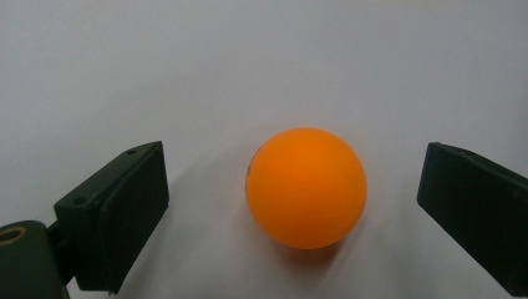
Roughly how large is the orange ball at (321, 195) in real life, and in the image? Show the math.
Physical size: about 3.8 cm
Opposite edges: (252, 161), (360, 215)
Apparent size = sqrt((360 - 252)^2 + (215 - 161)^2) = 121 px
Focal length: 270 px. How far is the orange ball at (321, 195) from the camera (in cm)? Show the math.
Distance = focal length * physical size / apparent size = 270 * 3.8 / 121 = 8.5 cm
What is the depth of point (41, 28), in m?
0.143
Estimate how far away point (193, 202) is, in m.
0.106
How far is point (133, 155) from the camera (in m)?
0.080
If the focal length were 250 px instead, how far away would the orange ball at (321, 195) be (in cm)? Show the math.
Distance = focal length * physical size / apparent size = 250 * 3.8 / 121 = 7.9 cm
